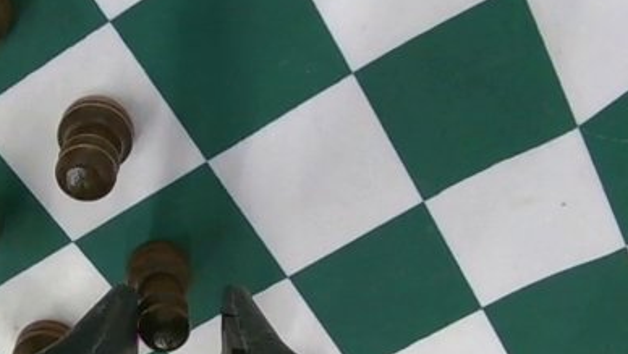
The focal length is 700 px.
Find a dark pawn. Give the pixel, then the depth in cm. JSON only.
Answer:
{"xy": [159, 288], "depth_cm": 15.2}

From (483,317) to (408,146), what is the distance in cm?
5.5

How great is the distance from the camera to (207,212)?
0.161 meters

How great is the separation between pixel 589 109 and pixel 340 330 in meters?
0.079

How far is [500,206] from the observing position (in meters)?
0.176

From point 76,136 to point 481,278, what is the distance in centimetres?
10.8

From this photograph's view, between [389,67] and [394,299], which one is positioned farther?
[394,299]

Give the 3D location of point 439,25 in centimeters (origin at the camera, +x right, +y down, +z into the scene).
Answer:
(2.6, -3.2, 15.4)

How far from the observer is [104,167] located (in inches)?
5.00

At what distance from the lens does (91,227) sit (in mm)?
157

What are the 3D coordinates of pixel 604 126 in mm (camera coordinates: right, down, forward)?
(65, -11, 172)

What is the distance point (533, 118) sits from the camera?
0.549 ft

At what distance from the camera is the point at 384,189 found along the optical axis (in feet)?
0.551

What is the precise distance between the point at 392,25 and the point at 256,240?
58 millimetres

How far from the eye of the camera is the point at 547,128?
0.169 metres

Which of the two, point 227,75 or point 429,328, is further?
point 429,328

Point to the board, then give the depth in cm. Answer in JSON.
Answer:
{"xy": [434, 70], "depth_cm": 15.8}

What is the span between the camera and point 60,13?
5.38 inches

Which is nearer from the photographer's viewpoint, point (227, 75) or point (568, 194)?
point (227, 75)
